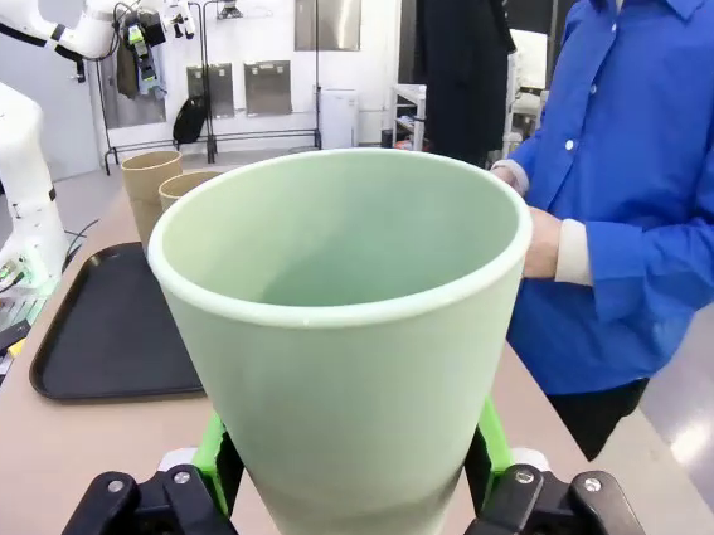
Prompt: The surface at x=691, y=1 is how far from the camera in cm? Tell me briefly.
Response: Maybe 36.3 cm.

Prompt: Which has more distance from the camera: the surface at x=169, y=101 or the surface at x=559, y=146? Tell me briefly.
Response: I'd go with the surface at x=169, y=101.

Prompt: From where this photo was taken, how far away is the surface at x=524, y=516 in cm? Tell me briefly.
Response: Its depth is about 8.0 cm.

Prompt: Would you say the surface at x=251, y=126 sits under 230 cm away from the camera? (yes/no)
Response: No

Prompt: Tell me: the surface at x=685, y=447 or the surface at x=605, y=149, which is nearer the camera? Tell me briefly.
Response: Looks like the surface at x=605, y=149.

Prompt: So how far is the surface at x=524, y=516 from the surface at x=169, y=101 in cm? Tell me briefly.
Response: Just about 436.8 cm.

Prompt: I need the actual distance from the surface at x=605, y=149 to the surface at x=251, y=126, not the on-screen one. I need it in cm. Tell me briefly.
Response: approx 399.1 cm

